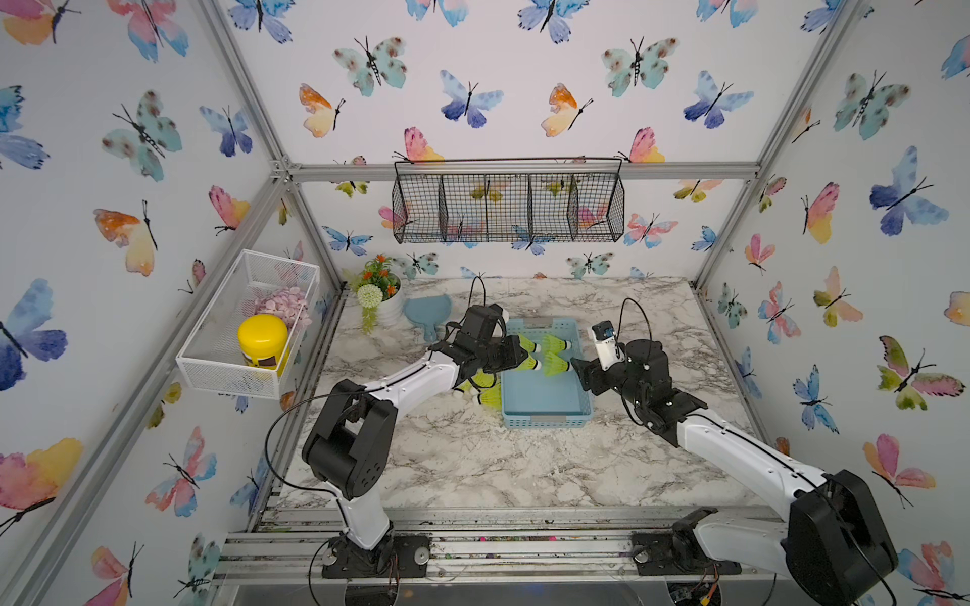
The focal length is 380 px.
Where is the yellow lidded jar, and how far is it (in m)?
(262, 339), 0.641 m
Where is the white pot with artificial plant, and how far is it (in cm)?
(377, 289), 101.4 cm
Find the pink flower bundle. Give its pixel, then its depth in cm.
(291, 304), 70.5 cm
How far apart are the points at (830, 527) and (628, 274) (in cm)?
93.0
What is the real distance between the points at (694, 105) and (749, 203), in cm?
31.8
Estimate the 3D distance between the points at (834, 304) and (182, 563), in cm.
132.3
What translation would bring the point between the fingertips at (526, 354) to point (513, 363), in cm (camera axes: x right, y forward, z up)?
-3.6, -10.3, -1.1
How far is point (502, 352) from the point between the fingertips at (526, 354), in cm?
11.5
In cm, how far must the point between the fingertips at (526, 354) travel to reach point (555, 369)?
13.0
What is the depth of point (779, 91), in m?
0.83
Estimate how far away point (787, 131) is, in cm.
86.4
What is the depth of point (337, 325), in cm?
114.0
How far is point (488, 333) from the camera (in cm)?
74.1
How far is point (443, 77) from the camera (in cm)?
81.4
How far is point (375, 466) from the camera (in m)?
0.50
